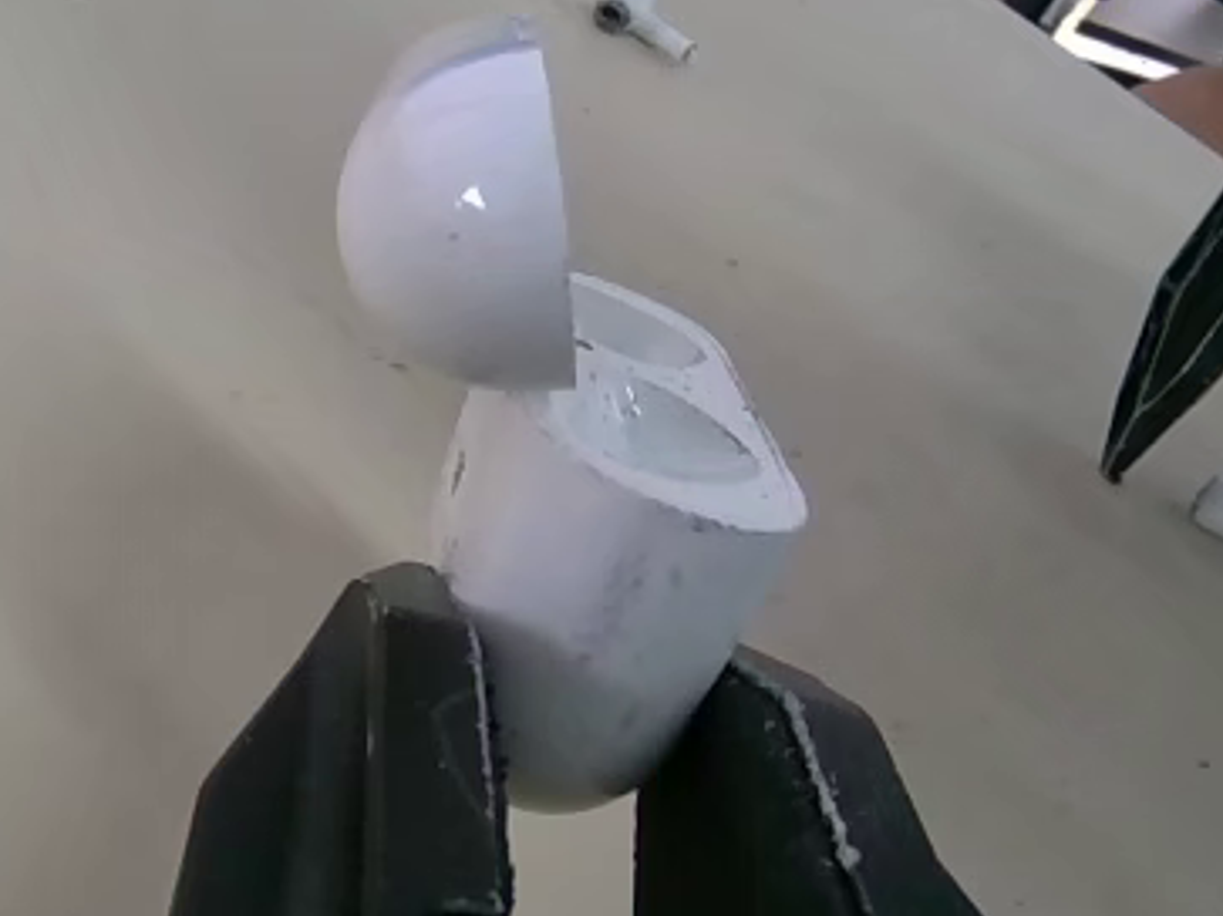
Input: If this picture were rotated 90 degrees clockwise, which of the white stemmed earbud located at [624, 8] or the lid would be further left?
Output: the lid
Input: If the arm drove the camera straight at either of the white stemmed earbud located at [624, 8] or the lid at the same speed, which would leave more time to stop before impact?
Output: the white stemmed earbud
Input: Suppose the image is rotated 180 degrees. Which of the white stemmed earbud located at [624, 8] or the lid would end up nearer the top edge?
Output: the lid
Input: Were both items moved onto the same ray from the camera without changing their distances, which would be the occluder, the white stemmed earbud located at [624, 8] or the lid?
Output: the lid
